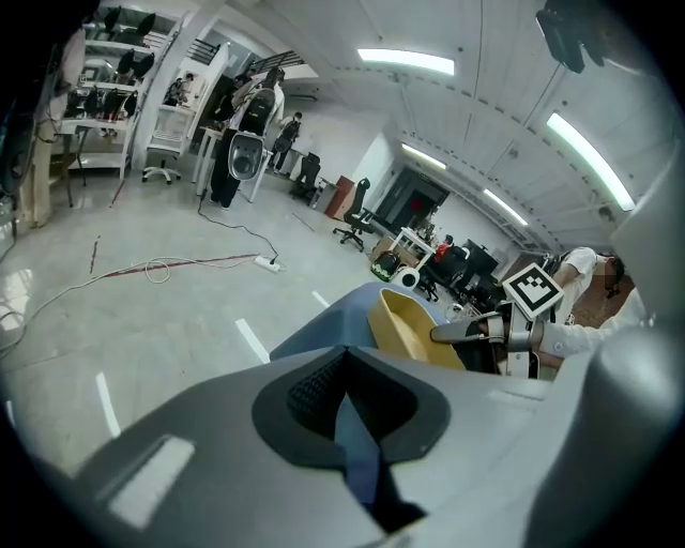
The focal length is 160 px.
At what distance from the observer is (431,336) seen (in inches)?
8.97

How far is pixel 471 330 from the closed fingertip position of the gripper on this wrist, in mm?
175

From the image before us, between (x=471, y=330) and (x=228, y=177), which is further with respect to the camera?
(x=228, y=177)

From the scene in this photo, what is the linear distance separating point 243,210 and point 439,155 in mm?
4210

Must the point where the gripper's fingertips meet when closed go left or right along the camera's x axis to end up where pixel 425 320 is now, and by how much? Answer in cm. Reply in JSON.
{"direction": "right", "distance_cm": 12.9}

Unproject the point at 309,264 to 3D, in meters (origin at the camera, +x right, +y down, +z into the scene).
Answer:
(-0.361, -0.071, 1.591)

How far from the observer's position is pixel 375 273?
229.4 cm

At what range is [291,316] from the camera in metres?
0.981

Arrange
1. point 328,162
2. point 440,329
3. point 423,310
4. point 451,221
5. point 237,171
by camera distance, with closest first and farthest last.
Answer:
point 440,329
point 423,310
point 237,171
point 328,162
point 451,221

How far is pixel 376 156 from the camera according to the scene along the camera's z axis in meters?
3.469

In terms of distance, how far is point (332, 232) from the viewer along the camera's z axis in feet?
9.289

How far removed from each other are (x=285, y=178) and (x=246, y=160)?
2479 millimetres

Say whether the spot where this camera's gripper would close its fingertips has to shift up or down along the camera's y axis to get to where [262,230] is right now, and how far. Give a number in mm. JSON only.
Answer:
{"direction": "up", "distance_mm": 499}

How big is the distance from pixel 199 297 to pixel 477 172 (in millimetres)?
4902

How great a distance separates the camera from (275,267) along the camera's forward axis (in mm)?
1228

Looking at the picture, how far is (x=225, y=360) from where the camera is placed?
55.9cm

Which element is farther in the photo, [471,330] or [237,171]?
[237,171]

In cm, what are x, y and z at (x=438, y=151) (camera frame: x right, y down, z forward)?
(219.0, -286.8, 300.5)

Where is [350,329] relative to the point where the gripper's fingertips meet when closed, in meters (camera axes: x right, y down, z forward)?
(-0.002, 0.021, 0.092)

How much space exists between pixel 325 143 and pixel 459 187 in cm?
377.6

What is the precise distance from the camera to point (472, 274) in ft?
13.842

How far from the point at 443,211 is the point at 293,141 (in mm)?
4488

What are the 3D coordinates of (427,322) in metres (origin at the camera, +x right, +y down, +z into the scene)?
(0.139, 0.087, 0.251)

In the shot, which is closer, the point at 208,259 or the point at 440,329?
the point at 440,329

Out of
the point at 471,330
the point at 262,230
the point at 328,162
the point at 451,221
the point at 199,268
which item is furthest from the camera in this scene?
the point at 451,221

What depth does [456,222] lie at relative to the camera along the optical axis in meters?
4.123

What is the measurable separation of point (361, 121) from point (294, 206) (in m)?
2.622
